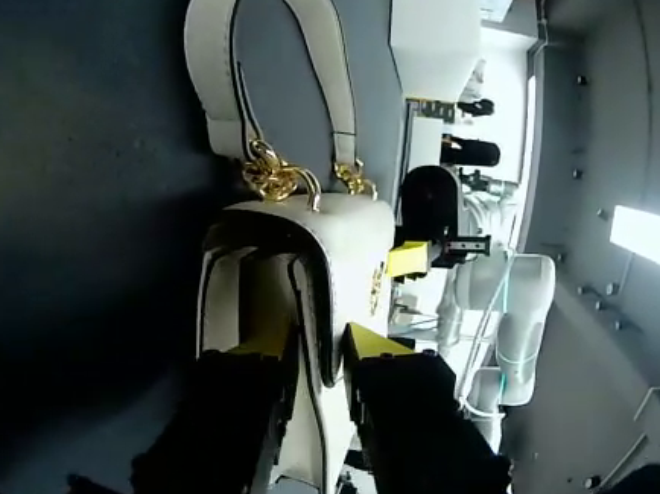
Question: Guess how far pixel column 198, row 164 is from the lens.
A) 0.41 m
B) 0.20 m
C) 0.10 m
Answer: C)

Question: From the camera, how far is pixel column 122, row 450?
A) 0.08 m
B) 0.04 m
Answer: A)

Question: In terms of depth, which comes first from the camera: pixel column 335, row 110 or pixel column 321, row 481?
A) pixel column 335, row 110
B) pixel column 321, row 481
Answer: B)

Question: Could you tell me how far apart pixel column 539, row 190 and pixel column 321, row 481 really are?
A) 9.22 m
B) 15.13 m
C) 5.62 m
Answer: C)

